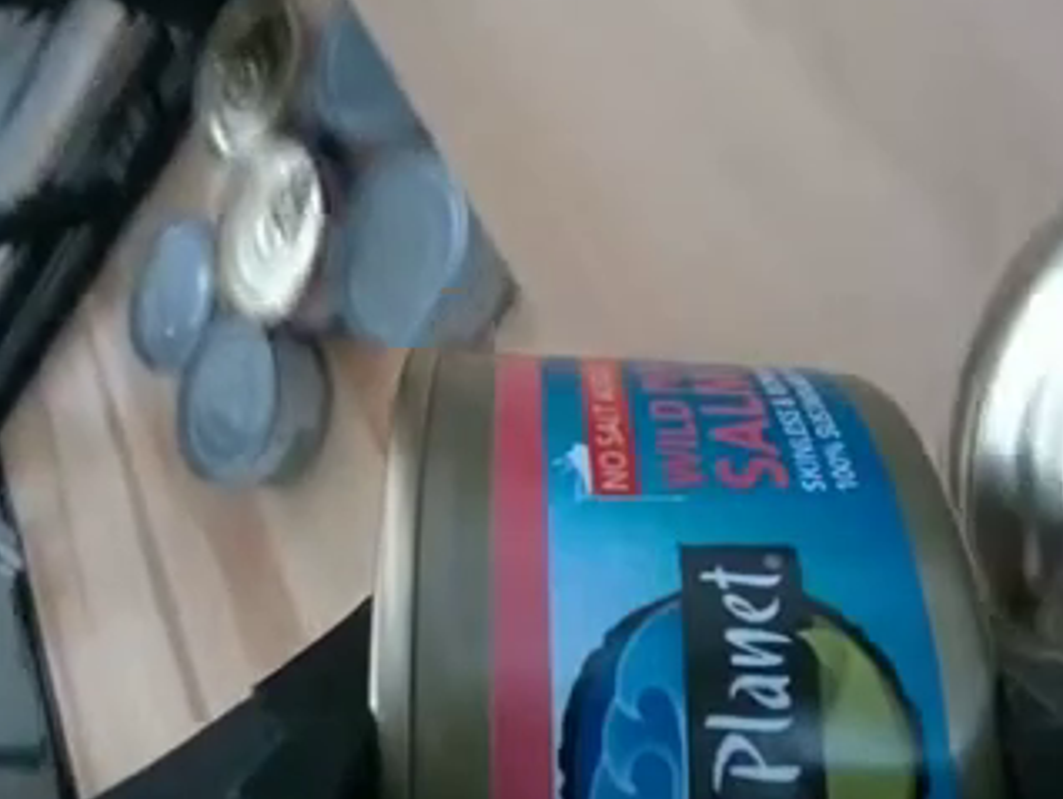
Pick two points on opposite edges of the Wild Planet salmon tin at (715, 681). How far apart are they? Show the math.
Actual size ~ 4.5 cm
Edge pixels: (372, 681), (991, 681)
Apparent size = 991 - 372 = 619 px
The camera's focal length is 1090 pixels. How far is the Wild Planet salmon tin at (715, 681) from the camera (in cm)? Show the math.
Distance = focal length * actual size / apparent size = 1090 * 4.5 / 619 = 7.9 cm
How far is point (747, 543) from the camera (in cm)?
8.2
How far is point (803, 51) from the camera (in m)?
0.203
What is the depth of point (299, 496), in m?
0.532
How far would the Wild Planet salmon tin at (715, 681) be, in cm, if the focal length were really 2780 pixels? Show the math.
Distance = focal length * actual size / apparent size = 2780 * 4.5 / 619 = 20.2 cm
